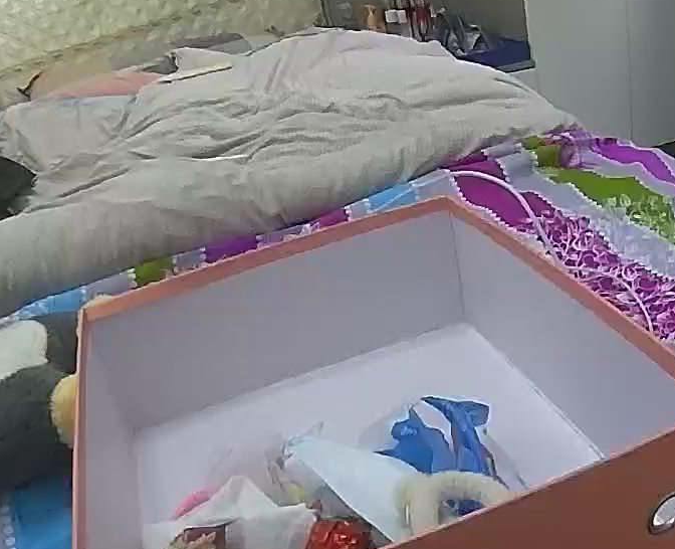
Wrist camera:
The surface at column 516, row 258 lies at roughly 50.3 centimetres from the camera.
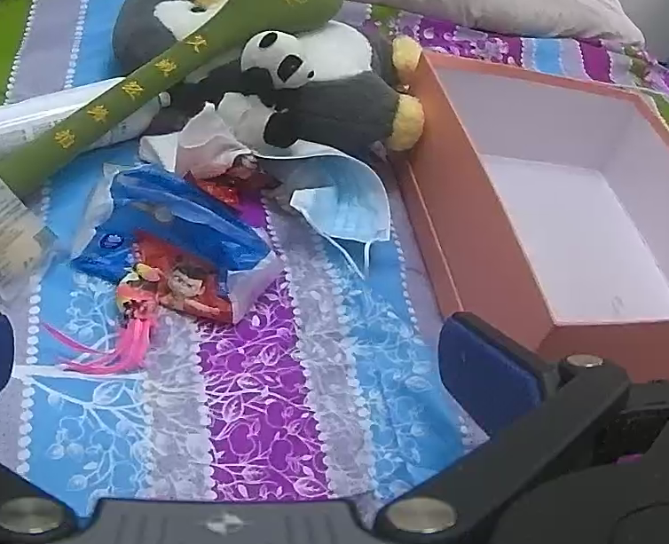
The surface at column 244, row 363 lies at roughly 47.3 centimetres from the camera.
